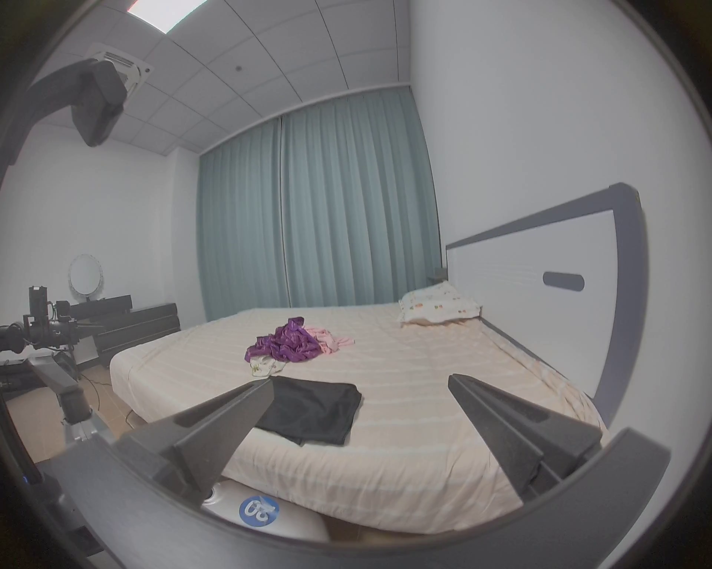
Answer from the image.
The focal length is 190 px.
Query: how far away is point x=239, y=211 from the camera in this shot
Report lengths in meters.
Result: About 2.214 m.
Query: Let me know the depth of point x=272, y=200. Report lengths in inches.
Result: About 82.9 in.
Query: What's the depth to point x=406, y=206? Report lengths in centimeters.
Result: About 184.5 cm.
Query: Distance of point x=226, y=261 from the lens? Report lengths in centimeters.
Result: About 232.5 cm.
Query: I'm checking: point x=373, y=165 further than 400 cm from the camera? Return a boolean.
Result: False
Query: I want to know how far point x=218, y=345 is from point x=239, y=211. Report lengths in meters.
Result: About 2.019 m.
